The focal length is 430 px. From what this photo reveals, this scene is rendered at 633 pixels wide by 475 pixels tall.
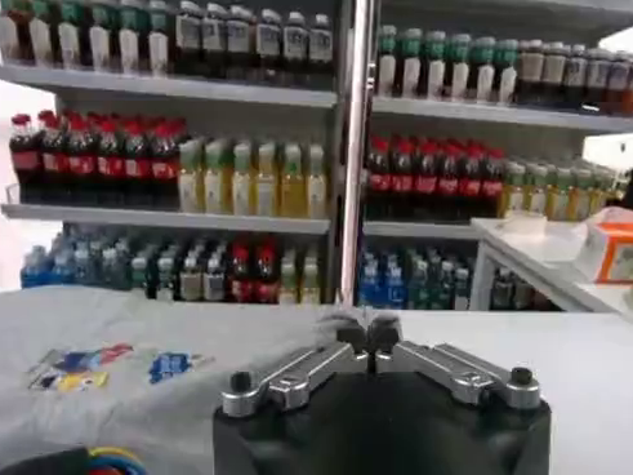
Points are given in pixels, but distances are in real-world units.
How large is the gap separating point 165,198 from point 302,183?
0.395 m

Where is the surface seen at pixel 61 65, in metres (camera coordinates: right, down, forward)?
(-0.677, -0.458, 1.207)

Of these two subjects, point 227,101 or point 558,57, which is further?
point 227,101

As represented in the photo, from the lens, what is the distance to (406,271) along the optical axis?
1351mm

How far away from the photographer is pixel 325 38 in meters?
1.189

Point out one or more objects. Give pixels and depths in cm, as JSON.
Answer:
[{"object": "shirt", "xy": [93, 386], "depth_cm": 36.6}]

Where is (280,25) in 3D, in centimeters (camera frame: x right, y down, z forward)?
(-9.7, -58.3, 119.5)

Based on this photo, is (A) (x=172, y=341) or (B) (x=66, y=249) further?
(B) (x=66, y=249)

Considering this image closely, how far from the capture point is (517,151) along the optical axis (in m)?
1.562

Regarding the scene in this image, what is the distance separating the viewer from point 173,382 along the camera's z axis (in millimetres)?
366

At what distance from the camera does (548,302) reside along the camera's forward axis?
1.317 m

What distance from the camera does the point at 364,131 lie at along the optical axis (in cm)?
108.4

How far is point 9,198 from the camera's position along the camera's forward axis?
1254 mm

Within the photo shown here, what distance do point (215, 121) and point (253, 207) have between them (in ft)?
1.413

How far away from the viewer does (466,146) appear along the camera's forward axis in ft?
4.253

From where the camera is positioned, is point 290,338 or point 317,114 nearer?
point 290,338

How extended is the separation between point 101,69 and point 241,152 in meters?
0.420

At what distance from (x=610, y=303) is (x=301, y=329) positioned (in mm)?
463
